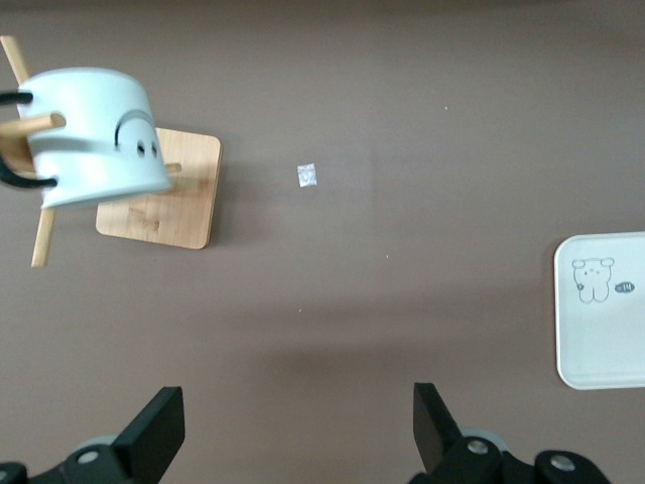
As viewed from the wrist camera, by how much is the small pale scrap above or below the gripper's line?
up by 134 mm

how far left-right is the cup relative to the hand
left by 151 mm

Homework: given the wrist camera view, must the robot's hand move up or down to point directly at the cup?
up

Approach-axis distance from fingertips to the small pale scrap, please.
401 mm

